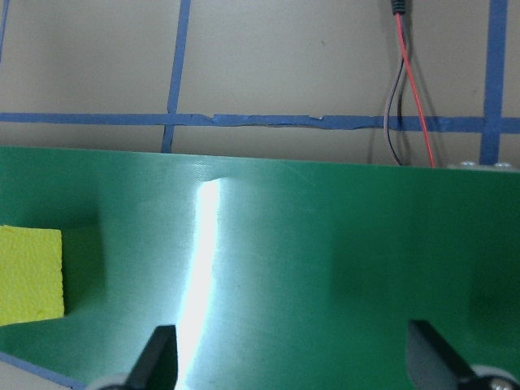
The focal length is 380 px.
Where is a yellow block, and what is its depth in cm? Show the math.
Pixel: (31, 288)
Edges: (32, 228), (32, 320)
Size in the image = 320 - 228 = 92 px
Actual size: about 6.0 cm
Depth = focal length * actual size / size in the image = 380 * 6.0 / 92 = 24.8 cm
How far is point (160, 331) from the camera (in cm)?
13.8
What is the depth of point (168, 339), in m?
0.134
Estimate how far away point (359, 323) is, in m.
0.182
